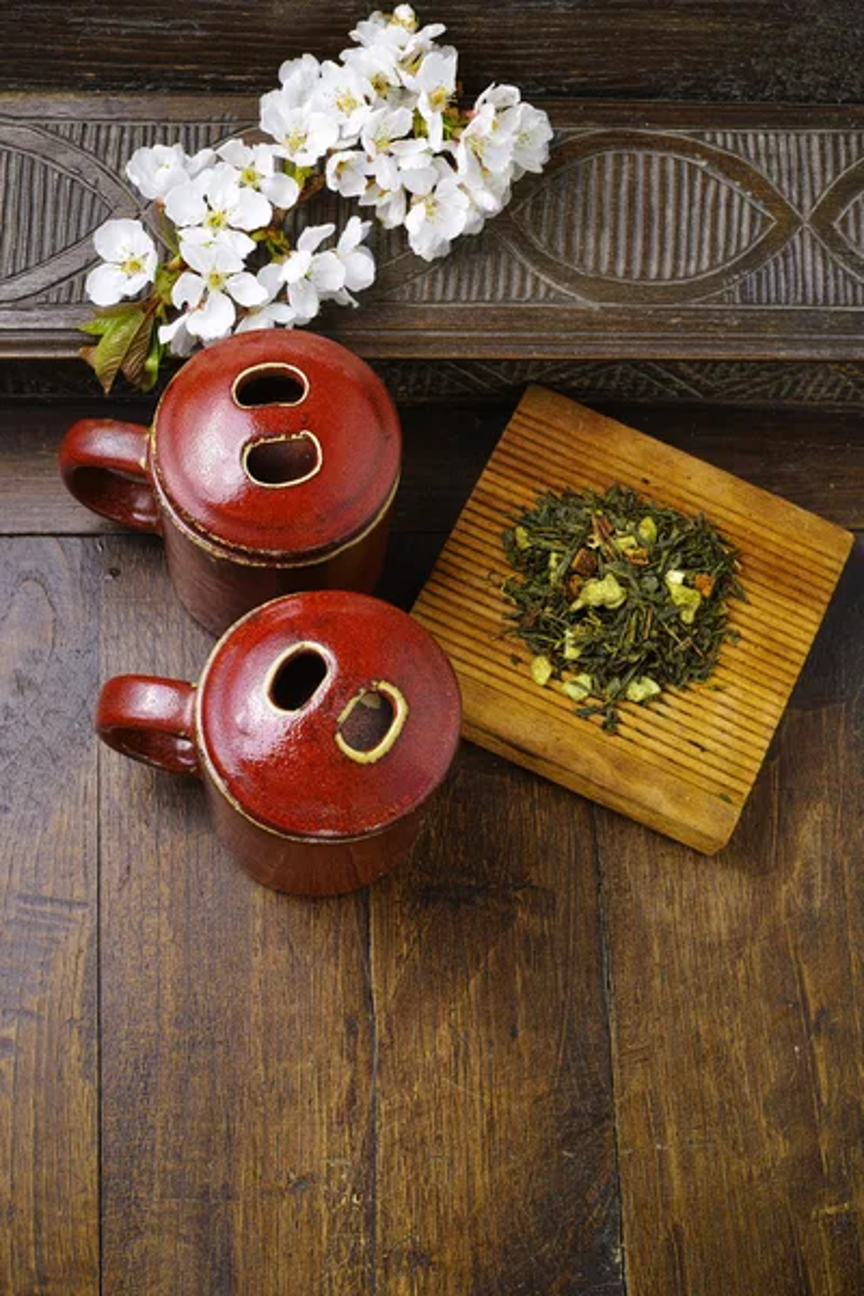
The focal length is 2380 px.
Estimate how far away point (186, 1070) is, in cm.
85.3
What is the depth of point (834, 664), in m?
0.91
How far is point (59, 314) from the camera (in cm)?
85.1
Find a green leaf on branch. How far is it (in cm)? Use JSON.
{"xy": [119, 344], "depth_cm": 84.0}
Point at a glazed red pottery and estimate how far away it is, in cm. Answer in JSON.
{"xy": [303, 737], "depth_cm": 75.6}
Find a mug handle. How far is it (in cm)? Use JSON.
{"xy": [111, 471], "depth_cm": 85.7}
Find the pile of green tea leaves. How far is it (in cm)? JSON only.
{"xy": [618, 597], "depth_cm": 85.8}
